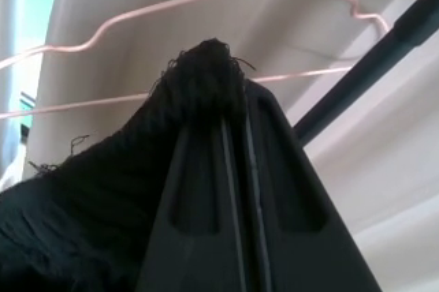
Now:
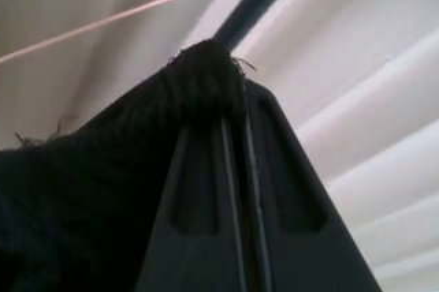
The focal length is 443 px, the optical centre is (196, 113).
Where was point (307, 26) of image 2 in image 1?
[413, 113]
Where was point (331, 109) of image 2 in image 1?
[434, 204]
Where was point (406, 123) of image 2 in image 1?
out of view
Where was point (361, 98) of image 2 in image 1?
out of view
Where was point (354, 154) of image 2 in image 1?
out of view
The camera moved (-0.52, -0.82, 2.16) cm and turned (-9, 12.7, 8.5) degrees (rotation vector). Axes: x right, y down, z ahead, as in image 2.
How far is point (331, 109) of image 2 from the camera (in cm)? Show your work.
Match in image 1: (434, 204)
Lens distortion: small
Corrected for the turn = (434, 204) rotated by (9, -12.7, -8.5) degrees = (322, 103)
Shift in x = 322 − 331 = -9 px, too small to triangulate
Depth by eye ≈ 63.6 cm
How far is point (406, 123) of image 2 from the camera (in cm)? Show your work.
Match in image 1: out of view, so can't triangulate
Depth by eye ≈ 62.7 cm
